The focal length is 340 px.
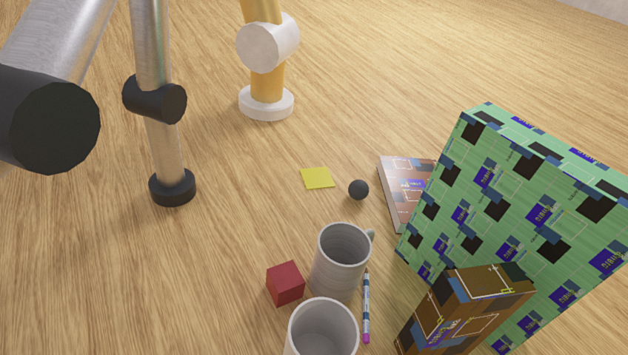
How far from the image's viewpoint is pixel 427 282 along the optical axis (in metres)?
0.531

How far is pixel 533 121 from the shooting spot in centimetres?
98.9

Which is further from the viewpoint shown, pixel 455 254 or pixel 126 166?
pixel 126 166

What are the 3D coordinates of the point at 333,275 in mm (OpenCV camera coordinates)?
(25, 127, 441)

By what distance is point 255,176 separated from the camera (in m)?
0.664

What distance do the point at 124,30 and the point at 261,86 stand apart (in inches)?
24.64

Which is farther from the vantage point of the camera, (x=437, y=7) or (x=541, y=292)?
(x=437, y=7)

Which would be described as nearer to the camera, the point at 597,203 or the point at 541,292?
the point at 597,203

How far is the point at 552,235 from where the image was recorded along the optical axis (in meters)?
0.356

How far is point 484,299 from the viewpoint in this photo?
326mm

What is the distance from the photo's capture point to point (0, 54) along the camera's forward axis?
203 millimetres

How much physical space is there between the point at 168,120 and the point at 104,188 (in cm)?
22.5

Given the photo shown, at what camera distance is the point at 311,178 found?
67.6 cm

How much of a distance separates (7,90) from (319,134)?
64.4cm

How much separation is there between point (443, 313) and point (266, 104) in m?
0.599

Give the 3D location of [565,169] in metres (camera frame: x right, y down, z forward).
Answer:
(0.243, -0.008, 0.331)

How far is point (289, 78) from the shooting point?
987 mm
